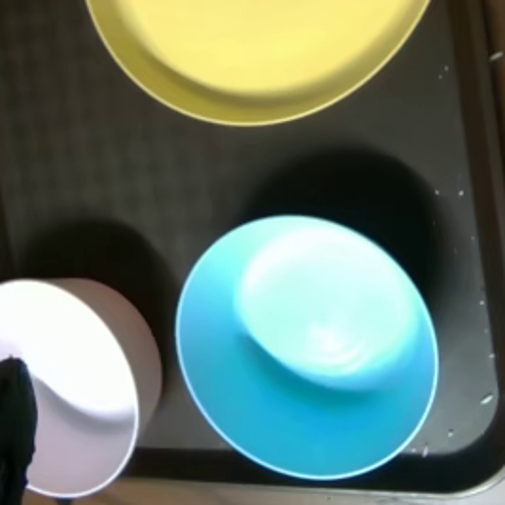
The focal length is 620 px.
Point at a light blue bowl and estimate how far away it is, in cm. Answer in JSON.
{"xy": [303, 324], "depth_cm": 31.5}
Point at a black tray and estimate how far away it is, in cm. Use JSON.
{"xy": [131, 180], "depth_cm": 34.2}
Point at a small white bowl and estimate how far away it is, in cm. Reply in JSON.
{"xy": [65, 324], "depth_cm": 35.2}
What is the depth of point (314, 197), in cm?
30.8
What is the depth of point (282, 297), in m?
0.316
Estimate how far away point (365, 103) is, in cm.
29.3
